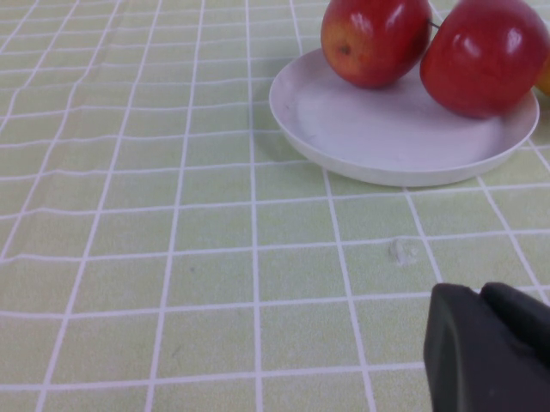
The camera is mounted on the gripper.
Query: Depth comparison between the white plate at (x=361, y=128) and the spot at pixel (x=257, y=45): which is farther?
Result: The spot at pixel (x=257, y=45)
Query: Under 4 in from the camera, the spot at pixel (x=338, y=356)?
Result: No
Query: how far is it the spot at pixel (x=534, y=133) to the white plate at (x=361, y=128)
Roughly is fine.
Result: About 5 in
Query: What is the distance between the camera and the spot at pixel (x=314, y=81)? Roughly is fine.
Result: About 17 in
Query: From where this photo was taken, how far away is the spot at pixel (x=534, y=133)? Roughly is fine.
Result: About 14 in
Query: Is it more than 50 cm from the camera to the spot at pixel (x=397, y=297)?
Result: No
